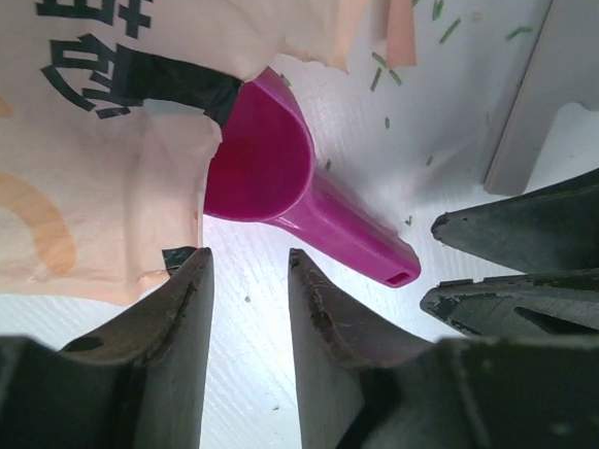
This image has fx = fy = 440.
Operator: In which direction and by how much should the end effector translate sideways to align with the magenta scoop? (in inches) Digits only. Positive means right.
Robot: 0.3
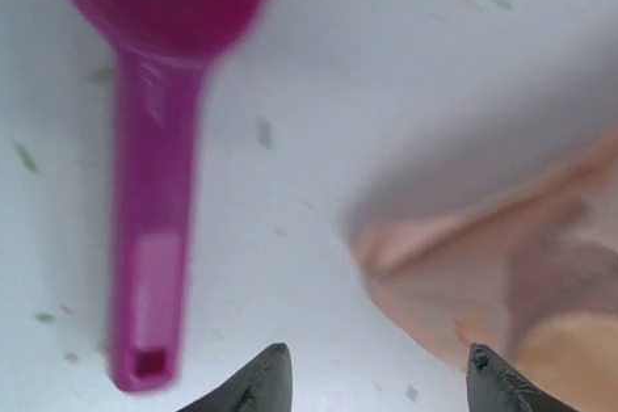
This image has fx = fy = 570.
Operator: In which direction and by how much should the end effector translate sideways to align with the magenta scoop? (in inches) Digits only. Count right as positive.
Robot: -2.1
